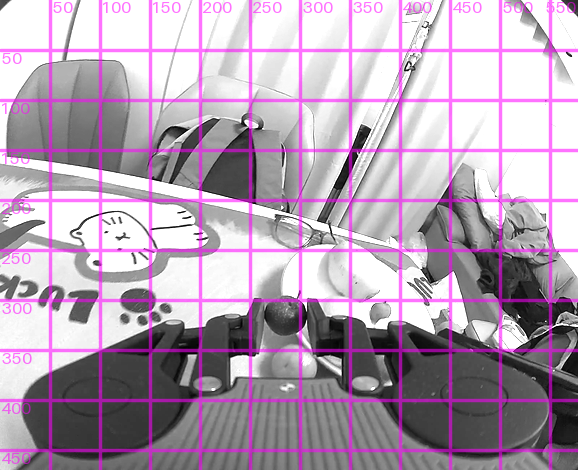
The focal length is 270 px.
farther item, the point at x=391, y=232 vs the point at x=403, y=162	the point at x=391, y=232
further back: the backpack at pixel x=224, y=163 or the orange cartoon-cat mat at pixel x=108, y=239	the backpack
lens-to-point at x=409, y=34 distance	109.3 centimeters
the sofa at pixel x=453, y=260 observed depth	158.3 centimeters
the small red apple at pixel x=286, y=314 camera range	13.3 centimeters
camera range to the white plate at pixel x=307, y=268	32.4 centimeters
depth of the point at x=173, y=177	58.2 centimeters
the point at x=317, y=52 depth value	114.3 centimeters
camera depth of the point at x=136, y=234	30.1 centimeters
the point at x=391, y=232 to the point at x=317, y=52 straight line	137.0 centimeters
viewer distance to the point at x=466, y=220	168.0 centimeters
